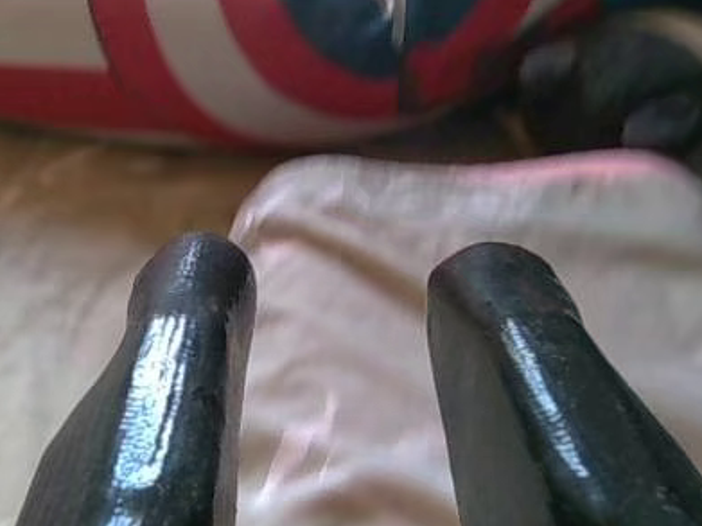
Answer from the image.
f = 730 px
1. How far away does the spot at 638,268 sit from the point where this was shot?
Close to 0.48 m.
2. Which is closer to the camera if you compare the spot at 394,408 and the spot at 315,234?
It looks like the spot at 394,408 is nearer.
3. What's the distance between the spot at 315,234 and the spot at 266,516?
0.20 m
4. The spot at 438,214 nearer to the lens than the spot at 266,516?
no
5. Compute the depth of the spot at 453,298 in camera coordinates.
I'd say 0.10 m.
6. Tell me the distance from the camera to the spot at 361,210.
0.51 m from the camera.
